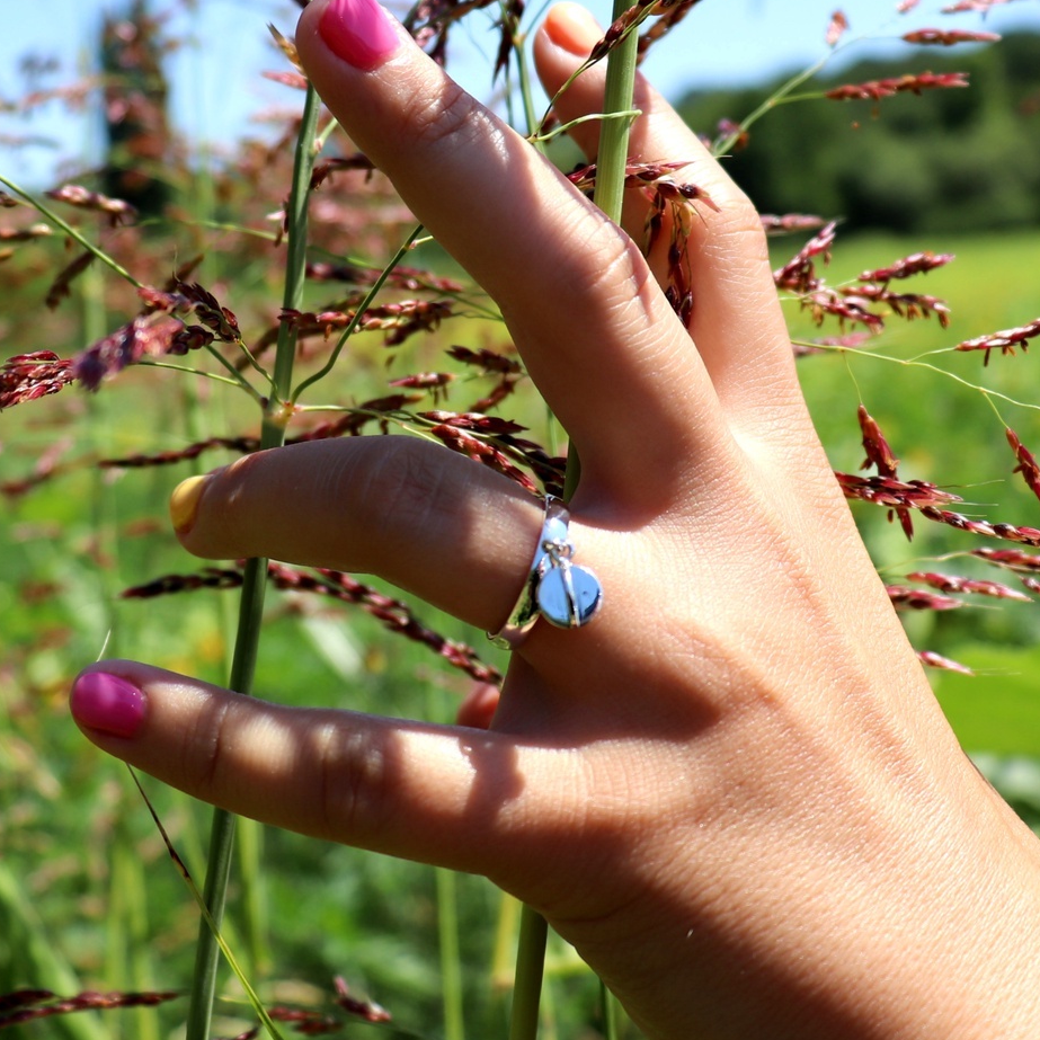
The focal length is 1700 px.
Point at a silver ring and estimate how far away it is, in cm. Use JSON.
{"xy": [552, 583], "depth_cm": 22.0}
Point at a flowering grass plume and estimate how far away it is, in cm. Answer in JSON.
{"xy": [897, 86], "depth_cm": 27.0}
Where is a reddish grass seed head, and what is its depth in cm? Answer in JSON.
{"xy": [1009, 532], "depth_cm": 24.4}
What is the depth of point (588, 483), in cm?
23.4
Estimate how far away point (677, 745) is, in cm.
22.6
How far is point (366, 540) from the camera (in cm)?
22.7
